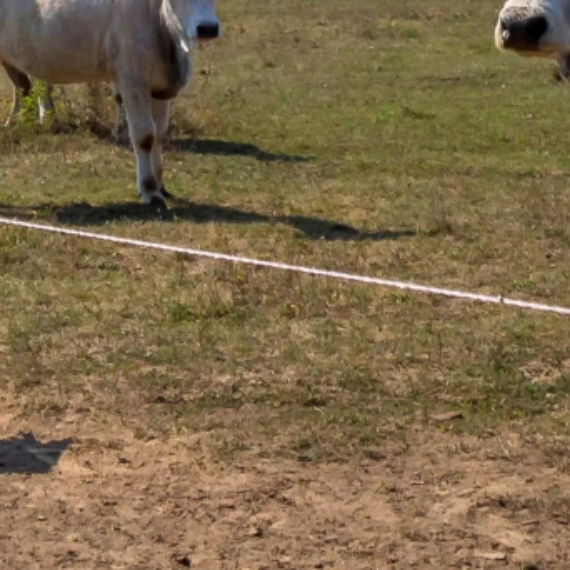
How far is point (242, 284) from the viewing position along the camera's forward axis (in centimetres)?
942

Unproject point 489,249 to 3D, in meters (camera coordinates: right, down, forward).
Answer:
(1.25, -0.22, 10.46)

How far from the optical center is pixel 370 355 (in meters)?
8.05

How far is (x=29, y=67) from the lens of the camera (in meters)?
13.8

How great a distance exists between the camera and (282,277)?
9652 millimetres

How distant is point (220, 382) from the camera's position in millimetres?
7661

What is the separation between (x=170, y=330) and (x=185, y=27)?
15.5 feet

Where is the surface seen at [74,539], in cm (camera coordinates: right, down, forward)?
(-71, 85, 575)

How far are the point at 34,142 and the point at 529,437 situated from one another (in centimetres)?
999

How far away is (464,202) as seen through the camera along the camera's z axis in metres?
12.2

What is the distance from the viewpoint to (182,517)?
5.96m

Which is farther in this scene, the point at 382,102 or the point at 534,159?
the point at 382,102

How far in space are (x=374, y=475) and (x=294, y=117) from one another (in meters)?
11.5

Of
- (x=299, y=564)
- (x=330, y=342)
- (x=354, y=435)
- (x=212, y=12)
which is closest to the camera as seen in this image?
(x=299, y=564)

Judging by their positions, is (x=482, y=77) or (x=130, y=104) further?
(x=482, y=77)

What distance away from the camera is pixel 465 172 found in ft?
45.0

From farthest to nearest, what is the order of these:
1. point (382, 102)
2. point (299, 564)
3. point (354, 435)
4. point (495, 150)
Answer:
1. point (382, 102)
2. point (495, 150)
3. point (354, 435)
4. point (299, 564)

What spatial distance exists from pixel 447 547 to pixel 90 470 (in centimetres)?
155

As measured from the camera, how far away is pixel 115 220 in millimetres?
11929

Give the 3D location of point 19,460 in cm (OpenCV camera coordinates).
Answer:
(-103, 68, 665)

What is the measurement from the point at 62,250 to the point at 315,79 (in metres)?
11.3

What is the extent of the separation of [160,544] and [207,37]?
7430mm

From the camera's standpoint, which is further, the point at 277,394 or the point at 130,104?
the point at 130,104
